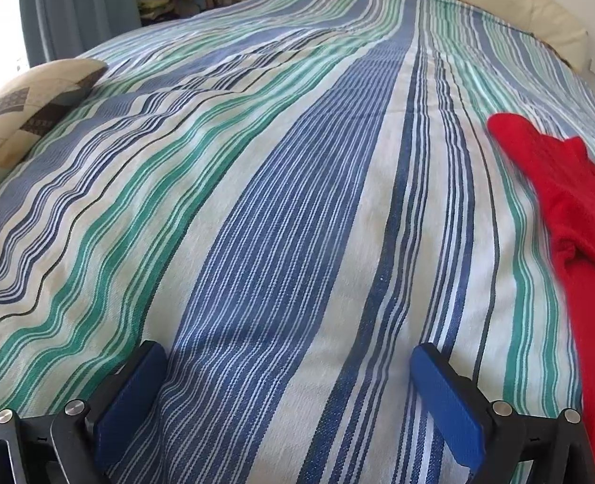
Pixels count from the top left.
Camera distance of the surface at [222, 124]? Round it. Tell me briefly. Looks like 17 cm.
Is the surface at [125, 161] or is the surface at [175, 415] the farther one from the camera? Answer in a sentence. It's the surface at [125, 161].
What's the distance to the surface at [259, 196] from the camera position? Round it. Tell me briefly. 12 cm or so.
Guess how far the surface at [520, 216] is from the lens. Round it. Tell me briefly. About 13 cm from the camera.
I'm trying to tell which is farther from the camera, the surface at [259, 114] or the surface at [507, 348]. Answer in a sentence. The surface at [259, 114], it's more distant.
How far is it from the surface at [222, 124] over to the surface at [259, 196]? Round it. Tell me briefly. 8 cm
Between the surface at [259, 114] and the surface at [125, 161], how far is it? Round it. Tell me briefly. Best guess: 9 cm.
